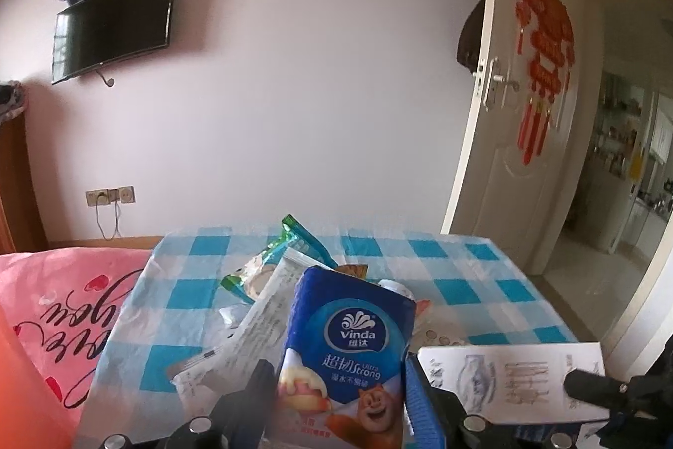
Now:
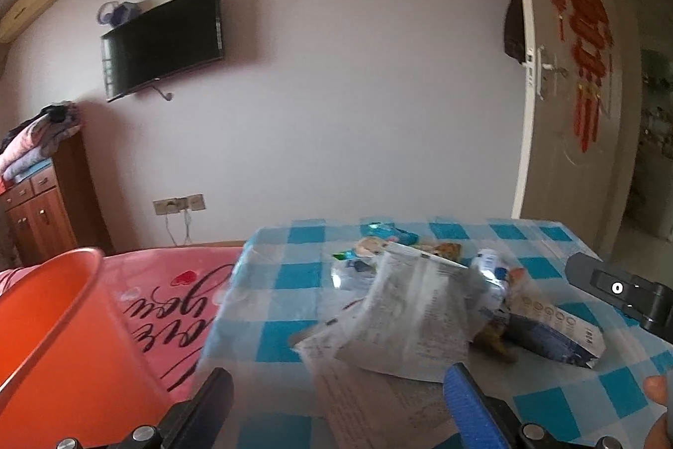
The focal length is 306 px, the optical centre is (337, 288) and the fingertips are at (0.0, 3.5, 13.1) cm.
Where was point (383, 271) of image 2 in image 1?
[270, 286]
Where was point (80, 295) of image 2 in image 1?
out of view
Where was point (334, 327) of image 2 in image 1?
[210, 360]
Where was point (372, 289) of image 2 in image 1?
[252, 309]
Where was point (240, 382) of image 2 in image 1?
[122, 413]
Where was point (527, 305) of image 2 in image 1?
[431, 340]
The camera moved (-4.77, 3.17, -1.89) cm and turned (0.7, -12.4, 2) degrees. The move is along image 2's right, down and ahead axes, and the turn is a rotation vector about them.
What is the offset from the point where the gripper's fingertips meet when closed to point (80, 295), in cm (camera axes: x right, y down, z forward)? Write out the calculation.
Match in image 1: out of view, so can't triangulate
Depth ≈ 13.4 cm
Right of the camera ≈ -15.3 cm
Down from the camera ≈ 0.4 cm
Offset = (right, down, depth) − fingertips = (-15.3, 0.4, 13.4) − (0.0, 3.5, 13.1) = (-15.3, -3.1, 0.3) cm
Between the fingers? no
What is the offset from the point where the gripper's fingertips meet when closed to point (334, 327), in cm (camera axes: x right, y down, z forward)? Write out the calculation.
Match in image 1: (210, 360)
Lens distortion: too large to triangulate
Depth ≈ 26.4 cm
Right of the camera = (x − centre x) × depth ÷ focal length = (334 − 337) × 26.4 ÷ 306 = -0.3 cm
Down from the camera = (y − centre y) × depth ÷ focal length = (327 − 288) × 26.4 ÷ 306 = 3.4 cm
Offset = (right, down, depth) − fingertips = (-0.3, 3.4, 26.4) − (0.0, 3.5, 13.1) = (-0.3, -0.1, 13.3) cm
Between the fingers? no
